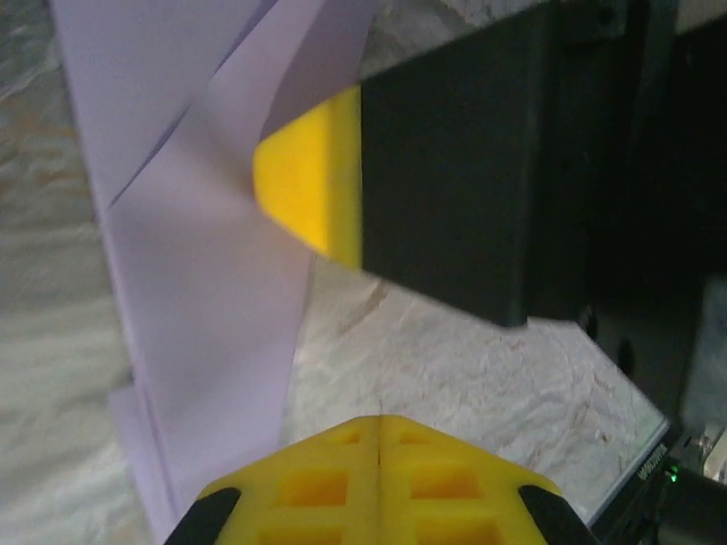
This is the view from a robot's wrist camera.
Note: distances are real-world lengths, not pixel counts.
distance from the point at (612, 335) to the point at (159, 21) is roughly four inches
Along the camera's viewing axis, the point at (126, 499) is four inches out.
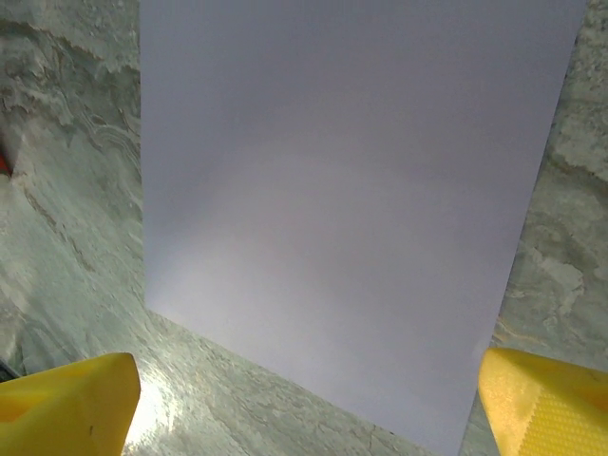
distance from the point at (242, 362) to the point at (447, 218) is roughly five inches
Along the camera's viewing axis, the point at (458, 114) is five inches out.
